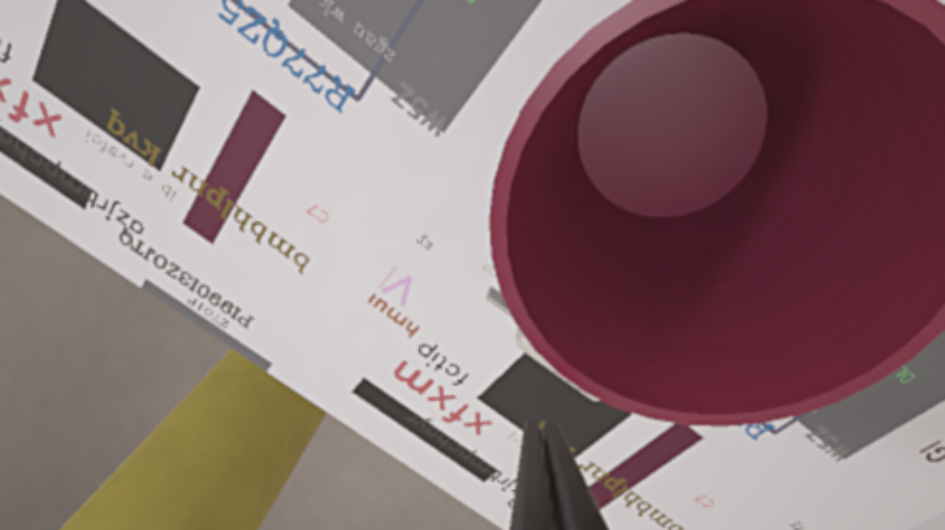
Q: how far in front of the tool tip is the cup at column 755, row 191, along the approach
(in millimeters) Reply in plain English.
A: Ignoring sideways offset, the cup at column 755, row 191 is ahead of the fingertips along the gripper's axis by 37 millimeters.
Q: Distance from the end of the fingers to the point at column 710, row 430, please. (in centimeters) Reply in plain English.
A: Straight-line range from the fingertips to the point at column 710, row 430: 10.5 centimeters.
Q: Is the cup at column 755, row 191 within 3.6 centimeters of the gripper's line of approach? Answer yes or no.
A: no
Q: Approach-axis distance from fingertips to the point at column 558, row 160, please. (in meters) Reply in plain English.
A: Along the tool axis, the point at column 558, row 160 sits beyond the tool tip by 0.020 meters.
